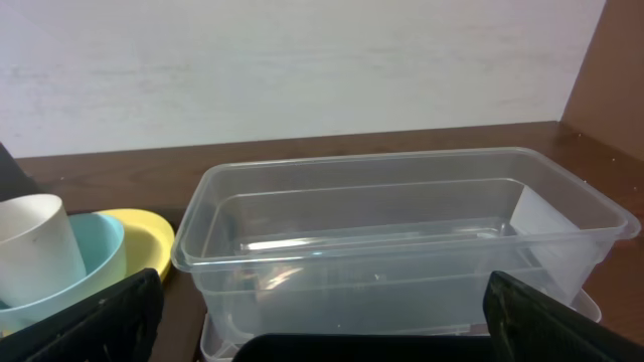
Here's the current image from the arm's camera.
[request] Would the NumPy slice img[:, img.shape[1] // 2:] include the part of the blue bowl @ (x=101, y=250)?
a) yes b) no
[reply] b
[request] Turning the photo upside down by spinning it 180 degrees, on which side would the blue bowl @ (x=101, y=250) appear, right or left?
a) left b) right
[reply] b
